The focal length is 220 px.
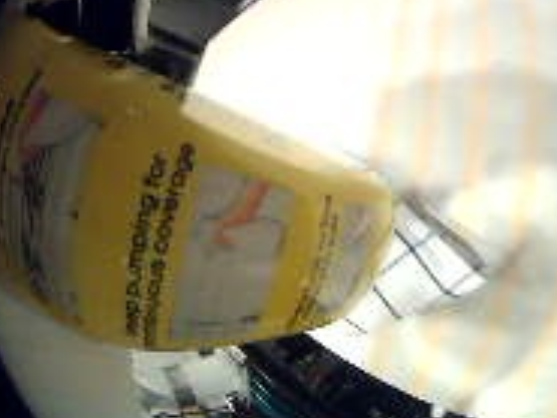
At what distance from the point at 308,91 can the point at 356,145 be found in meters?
0.187

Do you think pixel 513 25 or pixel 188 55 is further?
pixel 188 55

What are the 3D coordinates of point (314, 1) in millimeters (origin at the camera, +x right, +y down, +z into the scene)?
(42, -550, 473)

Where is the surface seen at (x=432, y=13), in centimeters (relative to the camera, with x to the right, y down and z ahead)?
(21.0, -31.4, 22.2)

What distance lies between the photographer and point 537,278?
0.129 meters

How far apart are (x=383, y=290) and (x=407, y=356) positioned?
5.52 inches

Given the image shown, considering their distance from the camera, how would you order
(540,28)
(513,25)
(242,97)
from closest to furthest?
(540,28), (513,25), (242,97)

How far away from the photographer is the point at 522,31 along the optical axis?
11.7 cm

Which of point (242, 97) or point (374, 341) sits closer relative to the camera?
point (374, 341)

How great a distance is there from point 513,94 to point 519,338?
295 mm

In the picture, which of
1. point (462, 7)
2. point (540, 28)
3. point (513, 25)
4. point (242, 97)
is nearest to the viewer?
point (540, 28)

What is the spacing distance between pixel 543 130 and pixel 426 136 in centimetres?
14.9

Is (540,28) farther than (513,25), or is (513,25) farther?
(513,25)

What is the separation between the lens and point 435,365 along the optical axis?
0.723 feet

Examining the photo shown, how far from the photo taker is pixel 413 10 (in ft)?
0.815

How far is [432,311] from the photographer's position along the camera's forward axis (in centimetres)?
22.9

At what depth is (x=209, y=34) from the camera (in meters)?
2.191

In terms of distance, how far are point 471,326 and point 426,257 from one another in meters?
0.119

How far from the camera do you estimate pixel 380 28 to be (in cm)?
30.1

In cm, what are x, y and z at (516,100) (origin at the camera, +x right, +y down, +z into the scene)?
(25.6, -12.3, 14.2)

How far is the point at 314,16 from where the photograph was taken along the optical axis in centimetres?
45.9

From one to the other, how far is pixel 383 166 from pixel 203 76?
52.34 inches

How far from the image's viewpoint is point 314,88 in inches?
16.63
